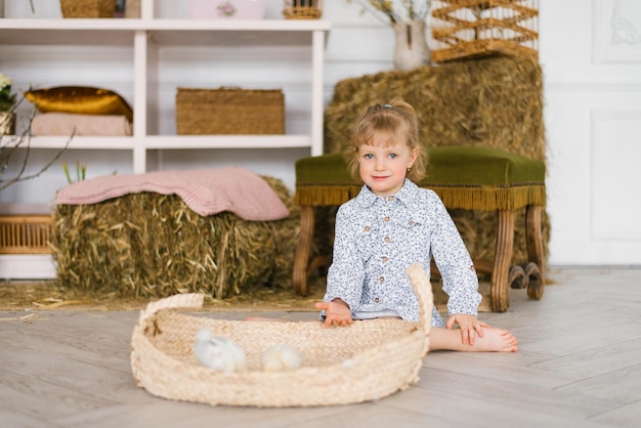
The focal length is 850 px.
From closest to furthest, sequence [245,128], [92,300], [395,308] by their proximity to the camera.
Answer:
1. [395,308]
2. [92,300]
3. [245,128]

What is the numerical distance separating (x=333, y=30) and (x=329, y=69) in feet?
0.57

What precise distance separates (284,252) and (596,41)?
1.67 meters

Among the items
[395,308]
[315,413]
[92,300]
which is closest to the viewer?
[315,413]

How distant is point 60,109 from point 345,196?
51.0 inches

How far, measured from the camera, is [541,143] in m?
3.22

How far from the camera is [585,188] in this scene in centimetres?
363

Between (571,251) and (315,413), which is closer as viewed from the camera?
(315,413)

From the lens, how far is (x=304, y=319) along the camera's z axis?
234cm

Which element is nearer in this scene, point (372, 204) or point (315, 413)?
point (315, 413)

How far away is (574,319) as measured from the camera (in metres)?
2.29

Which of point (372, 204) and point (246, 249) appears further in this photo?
point (246, 249)

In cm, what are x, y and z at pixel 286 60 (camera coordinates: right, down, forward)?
(-15, -66, 365)

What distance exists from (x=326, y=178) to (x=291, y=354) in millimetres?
1348

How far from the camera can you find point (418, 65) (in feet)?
11.1

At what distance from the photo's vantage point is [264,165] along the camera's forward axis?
367 cm

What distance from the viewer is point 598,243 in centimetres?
364

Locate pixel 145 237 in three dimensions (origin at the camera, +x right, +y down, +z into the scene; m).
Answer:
(-0.56, 0.07, 2.73)

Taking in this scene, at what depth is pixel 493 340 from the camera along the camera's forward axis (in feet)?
5.97

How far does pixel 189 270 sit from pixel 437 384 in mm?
1328

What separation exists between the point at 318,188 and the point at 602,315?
946mm

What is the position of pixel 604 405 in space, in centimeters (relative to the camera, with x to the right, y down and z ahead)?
(46, 31, 137)

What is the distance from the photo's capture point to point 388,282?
1.93 metres
